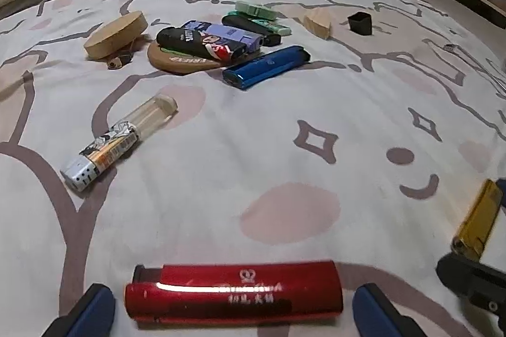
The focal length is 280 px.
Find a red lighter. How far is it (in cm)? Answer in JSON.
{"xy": [234, 291], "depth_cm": 9.4}
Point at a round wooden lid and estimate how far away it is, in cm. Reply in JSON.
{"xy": [116, 35], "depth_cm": 20.4}
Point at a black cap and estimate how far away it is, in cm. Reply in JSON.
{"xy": [360, 24], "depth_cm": 26.6}
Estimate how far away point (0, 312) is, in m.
0.091
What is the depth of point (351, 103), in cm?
17.5
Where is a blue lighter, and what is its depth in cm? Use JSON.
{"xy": [266, 66], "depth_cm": 18.7}
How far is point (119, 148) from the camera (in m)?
0.140
